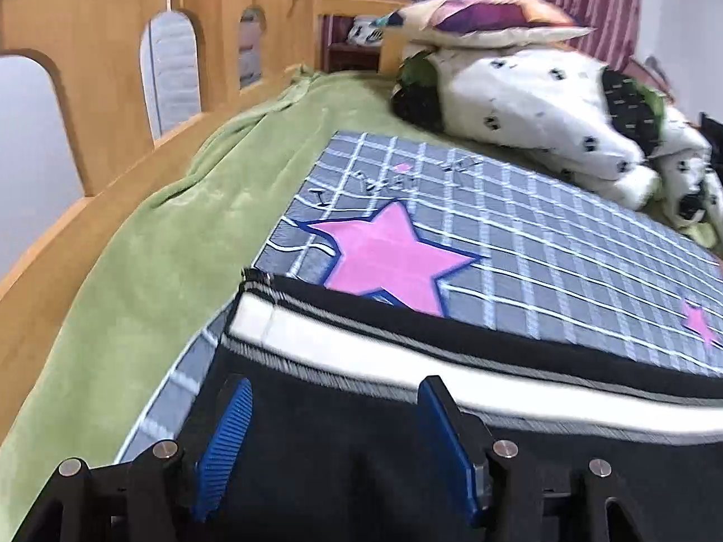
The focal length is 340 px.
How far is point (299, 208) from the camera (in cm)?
34.8
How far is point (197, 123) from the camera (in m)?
0.408
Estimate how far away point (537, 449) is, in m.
0.173
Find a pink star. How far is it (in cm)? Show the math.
Position in the image: (382, 250)
Edges: (304, 229), (460, 269)
Size in pixels = sqrt((460 - 304)^2 + (269 - 229)^2) = 161 px
True size ≈ 15.0 cm
Distance from the camera = focal length * true size / size in pixels = 340 * 15.0 / 161 = 31.7 cm
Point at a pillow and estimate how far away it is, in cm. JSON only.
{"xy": [450, 20], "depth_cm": 41.6}
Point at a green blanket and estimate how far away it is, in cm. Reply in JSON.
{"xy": [176, 257], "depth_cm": 28.8}
